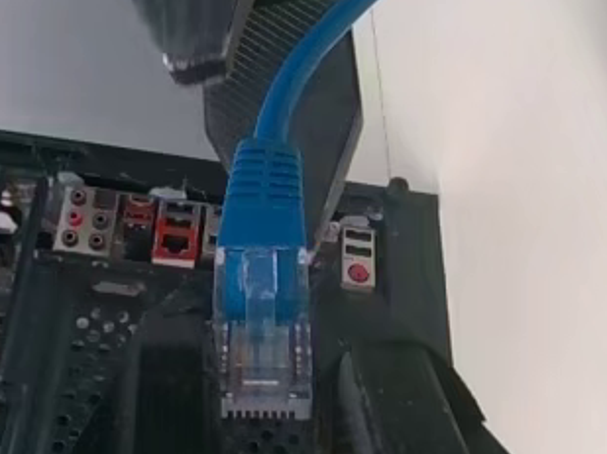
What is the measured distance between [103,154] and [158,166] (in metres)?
0.026

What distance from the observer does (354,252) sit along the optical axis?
348 mm

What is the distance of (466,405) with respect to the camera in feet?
0.240

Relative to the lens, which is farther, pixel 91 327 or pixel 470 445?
pixel 91 327

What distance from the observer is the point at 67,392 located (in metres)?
0.283

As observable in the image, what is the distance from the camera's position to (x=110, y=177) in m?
0.341

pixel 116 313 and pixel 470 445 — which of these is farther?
pixel 116 313

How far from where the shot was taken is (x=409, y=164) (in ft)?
1.390

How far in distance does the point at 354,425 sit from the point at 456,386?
1.1 cm

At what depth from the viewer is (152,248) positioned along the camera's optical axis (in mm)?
326

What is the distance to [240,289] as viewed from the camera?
8.1 centimetres

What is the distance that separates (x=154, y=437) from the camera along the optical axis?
0.065 m

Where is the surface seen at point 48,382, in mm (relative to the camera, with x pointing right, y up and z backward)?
(-97, -59, -283)

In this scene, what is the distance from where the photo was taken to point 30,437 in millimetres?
270

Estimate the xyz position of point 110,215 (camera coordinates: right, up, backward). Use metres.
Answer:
(-0.084, 0.005, -0.331)

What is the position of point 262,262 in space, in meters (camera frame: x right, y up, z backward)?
(-0.004, -0.004, -0.081)

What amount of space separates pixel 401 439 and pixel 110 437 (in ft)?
0.082

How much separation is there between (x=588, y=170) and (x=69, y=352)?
19.4 cm

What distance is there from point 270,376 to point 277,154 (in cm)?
2.4

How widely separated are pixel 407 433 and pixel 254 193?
0.030 m
